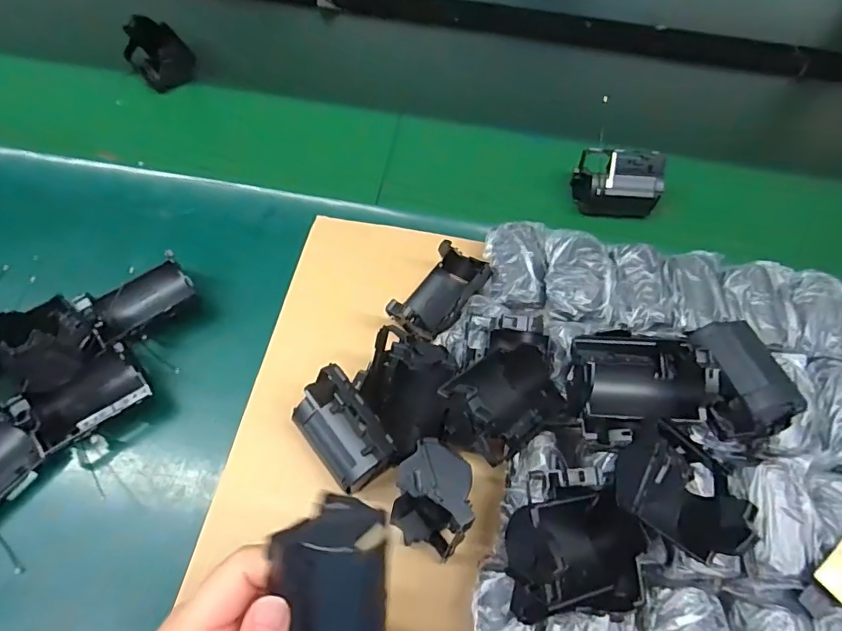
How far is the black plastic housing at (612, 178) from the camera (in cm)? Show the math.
Opposite edges: (570, 182), (664, 182)
Actual size ≈ 8.2 cm
Apparent size = 664 - 570 = 94 px
Focal length ≈ 510 px
Distance from the camera = focal length * actual size / apparent size = 510 * 8.2 / 94 = 44.5 cm
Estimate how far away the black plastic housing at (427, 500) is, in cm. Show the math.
Opposite edges: (441, 443), (442, 561)
Actual size ≈ 6.9 cm
Apparent size = sqrt((442 - 441)^2 + (561 - 443)^2) = 118 px
Distance from the camera = focal length * actual size / apparent size = 510 * 6.9 / 118 = 29.8 cm
